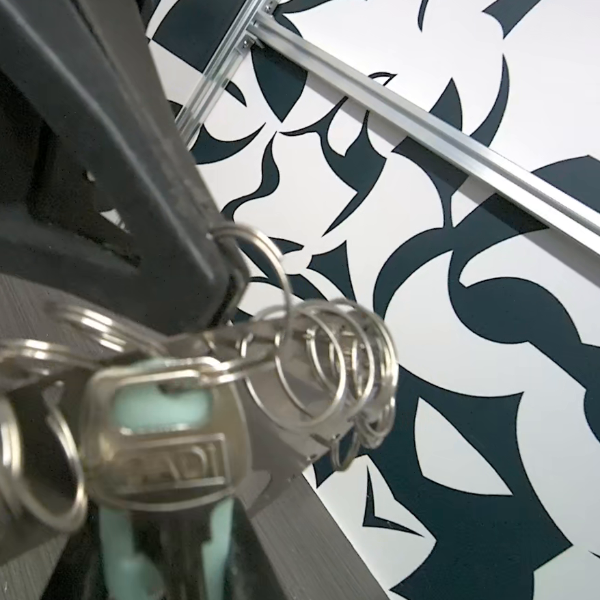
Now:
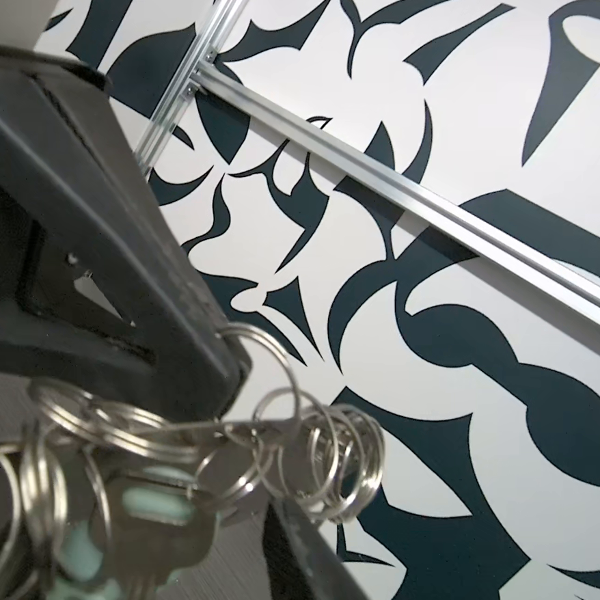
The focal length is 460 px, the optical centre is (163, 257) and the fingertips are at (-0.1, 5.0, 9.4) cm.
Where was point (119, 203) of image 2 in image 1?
[118, 89]
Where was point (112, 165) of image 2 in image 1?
[120, 56]
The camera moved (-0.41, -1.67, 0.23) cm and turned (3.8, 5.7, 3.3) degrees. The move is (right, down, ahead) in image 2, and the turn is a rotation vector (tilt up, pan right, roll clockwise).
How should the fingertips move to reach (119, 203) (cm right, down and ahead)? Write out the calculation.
Same point in image 1: (118, 89)
Lens distortion: small, but non-square pixels can throw off triangulation
Depth by eye ≈ 9.7 cm
Right of the camera = (x - centre x) · depth / focal length = (119 - 163) · 9.7 / 460 = -0.9 cm
Down from the camera = (y - centre y) · depth / focal length = (203 - 257) · 9.7 / 460 = -1.1 cm
From the fingertips = (right, down, depth) - fingertips = (-0.9, -1.1, 9.7) - (-0.1, 5.0, 9.4) = (-0.8, -6.1, 0.3) cm
Between the fingers? no
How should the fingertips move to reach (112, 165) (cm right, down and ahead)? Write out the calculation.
Same point in image 1: (120, 56)
Lens distortion: small, but non-square pixels can throw off triangulation
Depth by eye ≈ 10.5 cm
Right of the camera = (x - centre x) · depth / focal length = (112 - 163) · 10.5 / 460 = -1.2 cm
Down from the camera = (y - centre y) · depth / focal length = (165 - 257) · 10.5 / 460 = -2.1 cm
From the fingertips = (right, down, depth) - fingertips = (-1.2, -2.1, 10.5) - (-0.1, 5.0, 9.4) = (-1.1, -7.1, 1.1) cm
Between the fingers? no
